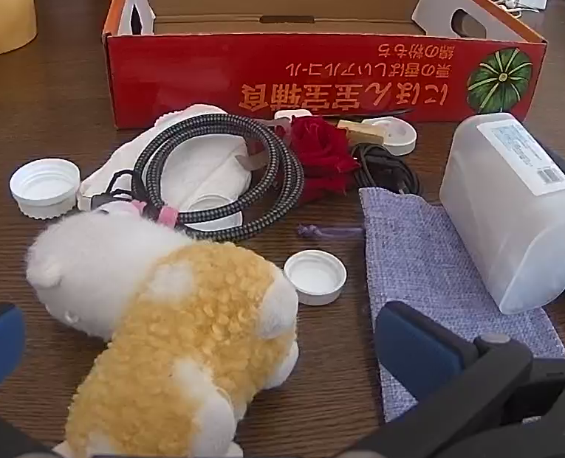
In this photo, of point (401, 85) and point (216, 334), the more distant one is point (401, 85).
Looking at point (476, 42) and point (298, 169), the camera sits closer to point (298, 169).
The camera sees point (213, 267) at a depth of 193 mm.
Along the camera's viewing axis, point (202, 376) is 169 mm out.
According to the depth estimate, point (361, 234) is 300 mm from the camera.
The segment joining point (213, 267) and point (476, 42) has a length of 278 mm.
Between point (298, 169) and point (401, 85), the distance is 134 mm.
